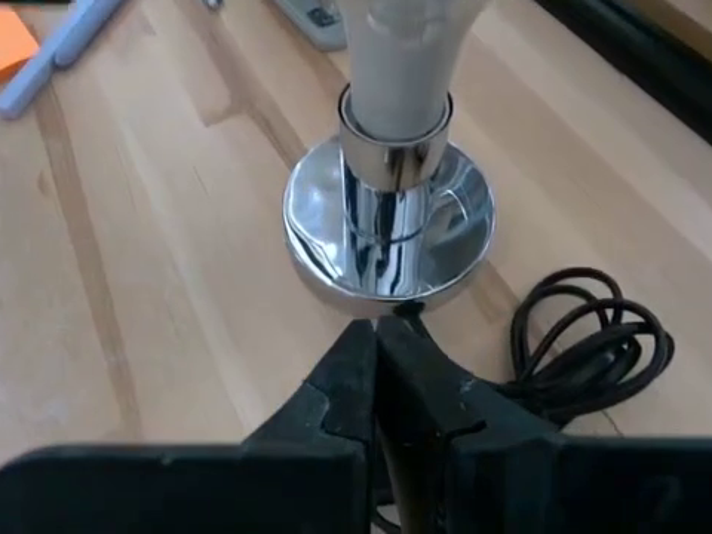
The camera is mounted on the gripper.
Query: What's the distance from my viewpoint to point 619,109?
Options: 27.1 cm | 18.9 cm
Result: 27.1 cm
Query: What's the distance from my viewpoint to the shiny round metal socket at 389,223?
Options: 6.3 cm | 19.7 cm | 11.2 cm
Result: 19.7 cm
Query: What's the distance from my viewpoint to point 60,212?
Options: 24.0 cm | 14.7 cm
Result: 24.0 cm
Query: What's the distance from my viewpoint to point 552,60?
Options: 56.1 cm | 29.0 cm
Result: 29.0 cm
